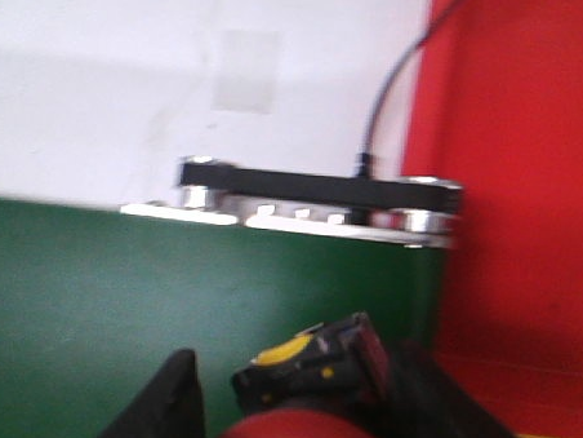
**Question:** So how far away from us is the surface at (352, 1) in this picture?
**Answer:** 313 mm

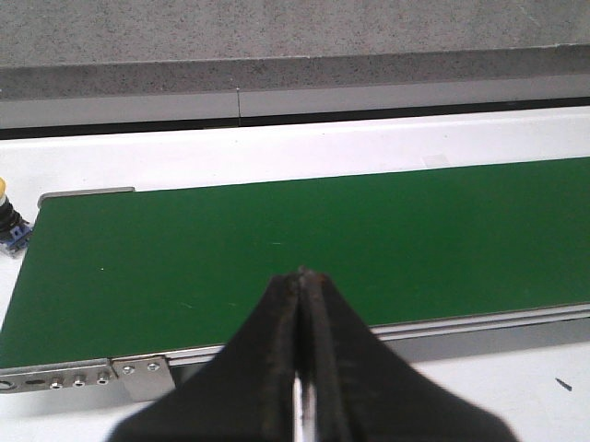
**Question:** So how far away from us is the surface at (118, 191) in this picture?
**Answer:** 390 mm

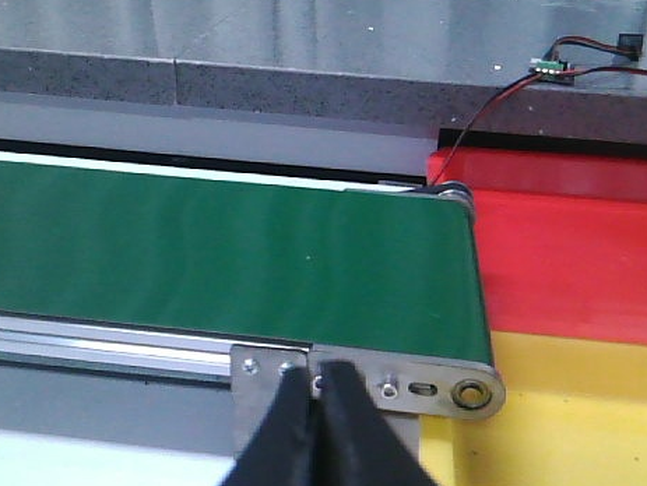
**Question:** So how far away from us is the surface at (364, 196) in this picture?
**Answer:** 411 mm

